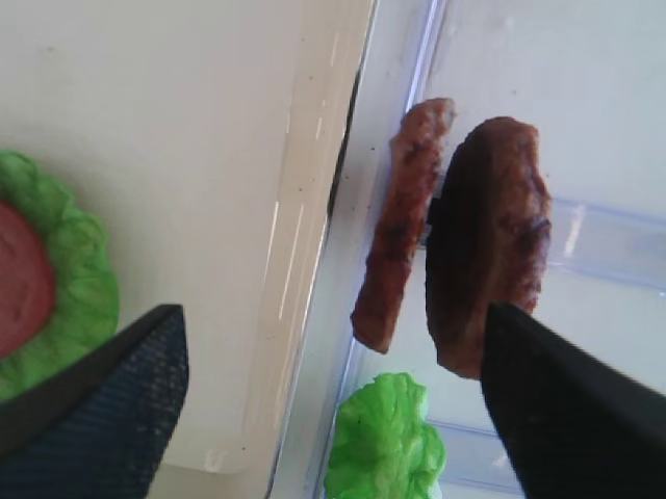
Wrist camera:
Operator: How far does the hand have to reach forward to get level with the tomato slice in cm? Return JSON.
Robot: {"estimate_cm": 8.7}
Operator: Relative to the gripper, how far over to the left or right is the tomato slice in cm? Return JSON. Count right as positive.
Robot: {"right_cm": -12.7}
